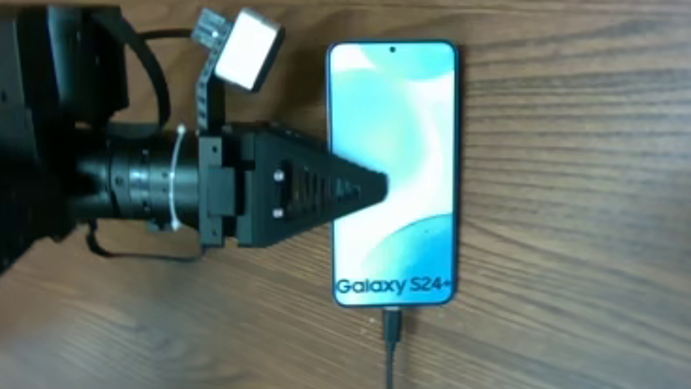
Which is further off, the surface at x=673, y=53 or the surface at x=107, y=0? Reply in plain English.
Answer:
As for the surface at x=673, y=53 and the surface at x=107, y=0, the farther away is the surface at x=107, y=0.
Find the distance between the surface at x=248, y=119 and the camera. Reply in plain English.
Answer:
From the viewpoint of this photo, the surface at x=248, y=119 is 46.9 cm away.
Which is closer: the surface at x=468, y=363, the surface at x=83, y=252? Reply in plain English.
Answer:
In this photo, of the surface at x=468, y=363 and the surface at x=83, y=252, the one closer to the camera is the surface at x=468, y=363.
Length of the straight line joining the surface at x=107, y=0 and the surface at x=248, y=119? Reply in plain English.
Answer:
In the real scene, the surface at x=107, y=0 and the surface at x=248, y=119 are separated by 20.4 cm, point to point.
